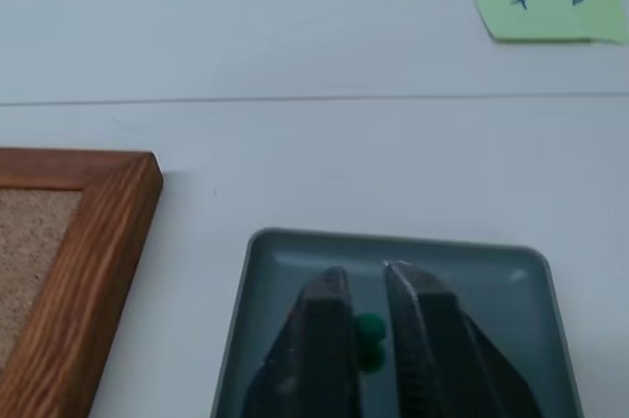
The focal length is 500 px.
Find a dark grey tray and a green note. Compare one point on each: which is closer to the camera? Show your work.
Dark grey tray: at (504, 285), depth ≈ 15.6 cm
Green note: at (540, 4), depth ≈ 28.0 cm
Comparison: 15.6 < 28.0
Answer: dark grey tray
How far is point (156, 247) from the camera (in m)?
0.170
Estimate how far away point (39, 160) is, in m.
0.177
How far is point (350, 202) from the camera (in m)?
0.186
